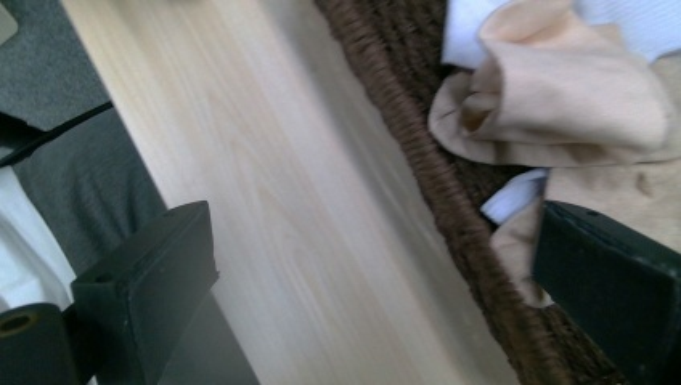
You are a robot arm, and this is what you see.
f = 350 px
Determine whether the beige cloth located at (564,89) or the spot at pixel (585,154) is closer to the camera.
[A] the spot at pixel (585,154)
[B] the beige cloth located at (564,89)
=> B
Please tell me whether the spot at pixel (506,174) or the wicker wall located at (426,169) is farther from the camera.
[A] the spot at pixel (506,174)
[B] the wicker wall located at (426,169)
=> A
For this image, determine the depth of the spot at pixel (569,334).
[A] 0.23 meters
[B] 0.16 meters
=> A
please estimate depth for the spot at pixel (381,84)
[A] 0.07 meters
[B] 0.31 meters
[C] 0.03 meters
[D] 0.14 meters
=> D
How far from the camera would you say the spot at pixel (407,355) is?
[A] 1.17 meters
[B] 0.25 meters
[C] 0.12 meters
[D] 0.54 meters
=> B
